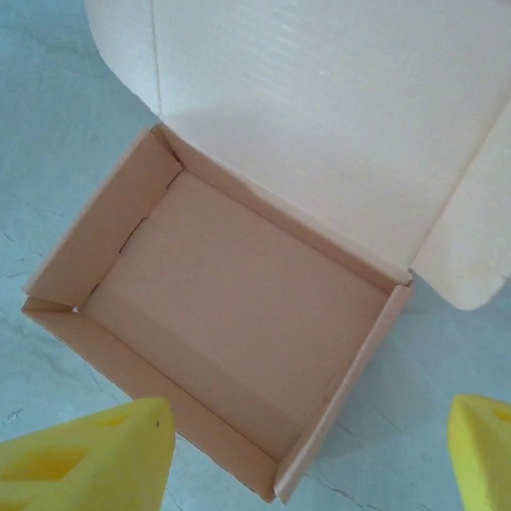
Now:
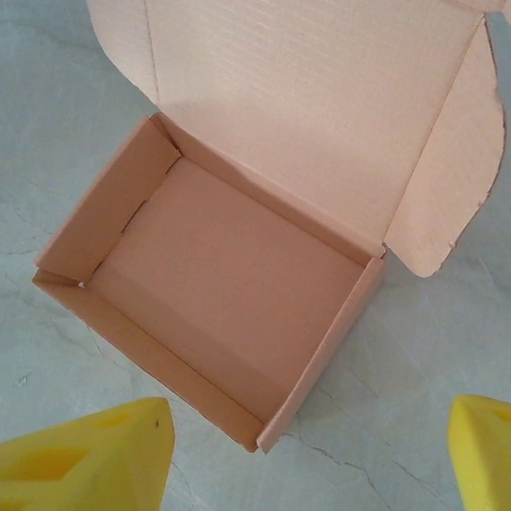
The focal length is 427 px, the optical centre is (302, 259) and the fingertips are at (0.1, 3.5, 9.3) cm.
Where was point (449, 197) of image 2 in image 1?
[504, 223]
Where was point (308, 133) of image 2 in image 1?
[331, 152]
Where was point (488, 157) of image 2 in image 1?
out of view
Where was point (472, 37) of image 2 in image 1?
out of view
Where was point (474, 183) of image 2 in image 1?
out of view
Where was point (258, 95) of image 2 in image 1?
[274, 108]
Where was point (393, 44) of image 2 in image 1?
[439, 57]
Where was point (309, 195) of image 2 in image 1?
[329, 218]
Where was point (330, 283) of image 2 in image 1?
[350, 310]
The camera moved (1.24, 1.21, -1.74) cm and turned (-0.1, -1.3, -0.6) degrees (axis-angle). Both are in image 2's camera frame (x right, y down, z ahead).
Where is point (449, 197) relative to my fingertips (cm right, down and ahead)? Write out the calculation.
In image 1: (504, 223)
Lens distortion: small
Without the rotation = (504, 223) rotated by (0.1, 1.3, 0.6) degrees = (516, 224)
Shift in x = 516 - 449 = 67 px
Pixels from centre = 516 - 302 = 214 px
Depth = (focal length * move right - pixels from centre * move ahead) / shift = (427 * 1.24 - 214 * (-1.74)) / 67 = (529.48 - (-372.36)) / 67 = 901.84 / 67 = 13.5 cm
Right of the camera = (x - centre x) * depth / focal length = (449 - 302) * 13.5 / 427 = 4.6 cm
Down from the camera = (y - centre y) * depth / focal length = (197 - 259) * 13.5 / 427 = -2.0 cm
Offset = (right, down, depth) - fingertips = (4.6, -2.0, 13.5) - (0.1, 3.5, 9.3) = (4.5, -5.5, 4.2) cm
Between the fingers? no
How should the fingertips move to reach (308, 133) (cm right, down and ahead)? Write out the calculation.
In image 1: (331, 152)
Lens distortion: small
Without the rotation = (331, 152) rotated by (0.1, 1.3, 0.6) degrees = (342, 151)
Shift in x = 342 - 308 = 34 px
Pixels from centre = 342 - 302 = 40 px
Depth = (focal length * move right - pixels from centre * move ahead) / shift = (427 * 1.24 - 40 * (-1.74)) / 34 = (529.48 - (-69.6)) / 34 = 599.08 / 34 = 17.6 cm
Right of the camera = (x - centre x) * depth / focal length = (308 - 302) * 17.6 / 427 = 0.2 cm
Down from the camera = (y - centre y) * depth / focal length = (133 - 259) * 17.6 / 427 = -5.2 cm
Offset = (right, down, depth) - fingertips = (0.2, -5.2, 17.6) - (0.1, 3.5, 9.3) = (0.1, -8.7, 8.3) cm
Between the fingers? no
